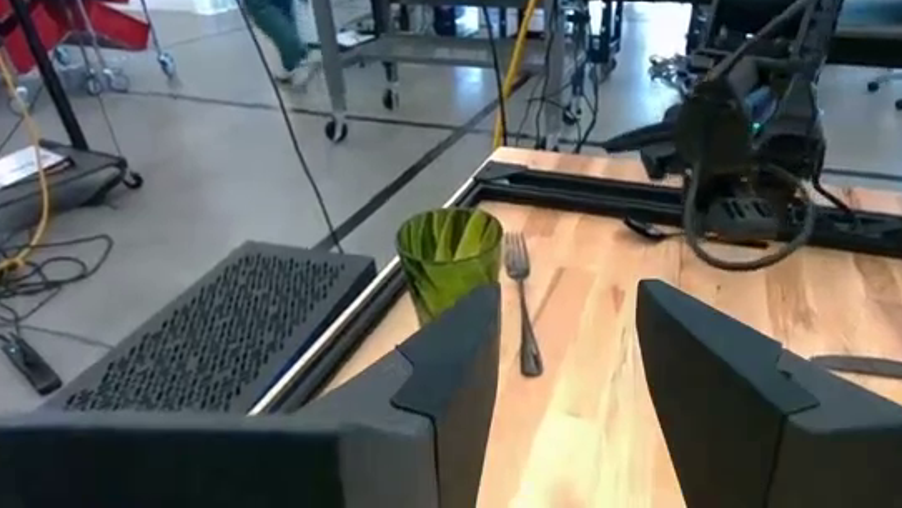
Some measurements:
How far is the green cup beyond where the jaws currently end, along the gripper axis?
(a) 14.1 in
(b) 24.3 in
(c) 41.9 in
=> a
From the wrist camera, does the green cup show up left or right of the gripper?
(a) left
(b) right
=> a
